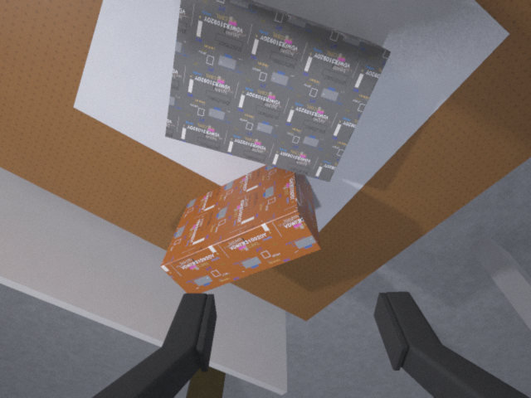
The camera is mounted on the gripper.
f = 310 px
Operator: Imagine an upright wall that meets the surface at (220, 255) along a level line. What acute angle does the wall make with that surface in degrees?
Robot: 90°
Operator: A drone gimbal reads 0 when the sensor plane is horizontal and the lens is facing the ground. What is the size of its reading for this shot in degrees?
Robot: 34°
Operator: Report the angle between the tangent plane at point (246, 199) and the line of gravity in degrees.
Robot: 0°
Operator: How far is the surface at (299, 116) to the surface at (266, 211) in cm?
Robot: 13.3cm
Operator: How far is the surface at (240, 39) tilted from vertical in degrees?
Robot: 90°
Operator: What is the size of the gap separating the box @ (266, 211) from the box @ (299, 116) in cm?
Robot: 0.7cm
